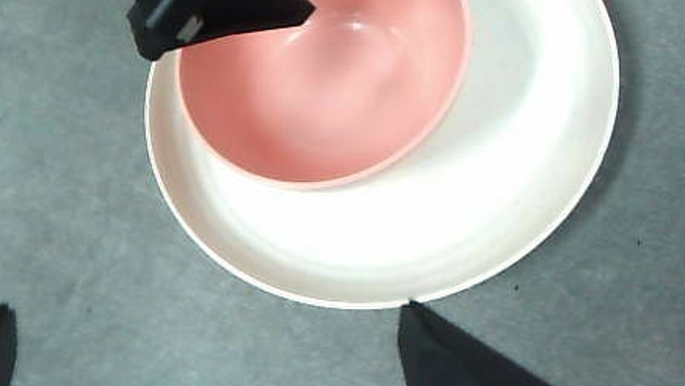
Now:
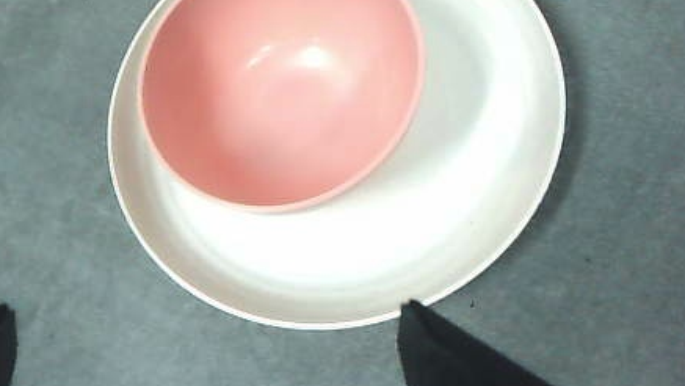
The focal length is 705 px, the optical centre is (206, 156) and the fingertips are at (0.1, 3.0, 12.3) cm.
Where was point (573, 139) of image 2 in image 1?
[626, 117]
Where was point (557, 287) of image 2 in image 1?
[606, 270]
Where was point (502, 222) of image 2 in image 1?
[550, 203]
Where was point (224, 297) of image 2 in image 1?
[262, 275]
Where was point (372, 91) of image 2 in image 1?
[416, 68]
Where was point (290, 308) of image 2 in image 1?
[327, 287]
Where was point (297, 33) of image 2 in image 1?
[340, 8]
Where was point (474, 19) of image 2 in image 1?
out of view
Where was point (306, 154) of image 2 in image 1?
[344, 130]
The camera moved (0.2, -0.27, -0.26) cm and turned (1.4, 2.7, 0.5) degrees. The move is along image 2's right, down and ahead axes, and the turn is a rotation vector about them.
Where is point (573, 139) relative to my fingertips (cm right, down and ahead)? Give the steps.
Same point in image 1: (626, 117)
Lens distortion: small
With the camera's turn undone = (626, 117) rotated by (-1.4, -2.7, -0.5) degrees = (581, 132)
Shift in x = 581 − 573 = 8 px, too small to triangulate
Depth ≈ 30.3 cm
Right of the camera ≈ 15.6 cm
Down from the camera ≈ -0.7 cm
Offset = (right, down, depth) − fingertips = (15.6, -0.7, 30.3) − (0.1, 3.0, 12.3) = (15.5, -3.7, 18.0) cm
Would closing now pinch that exact spot? no
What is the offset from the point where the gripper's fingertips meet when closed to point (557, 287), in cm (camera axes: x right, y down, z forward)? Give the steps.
Same point in image 1: (606, 270)
Lens distortion: small
With the camera's turn undone = (606, 270) rotated by (-1.4, -2.7, -0.5) degrees = (566, 281)
Shift in x = 566 − 557 = 9 px, too small to triangulate
Depth ≈ 28.4 cm
Right of the camera = (x − centre x) × depth / focal length = (557 − 206) × 28.4 / 705 = 14.1 cm
Down from the camera = (y − centre y) × depth / focal length = (287 − 156) × 28.4 / 705 = 5.3 cm
Offset = (right, down, depth) − fingertips = (14.1, 5.3, 28.4) − (0.1, 3.0, 12.3) = (14.0, 2.3, 16.1) cm
Would closing now pinch that exact spot? no
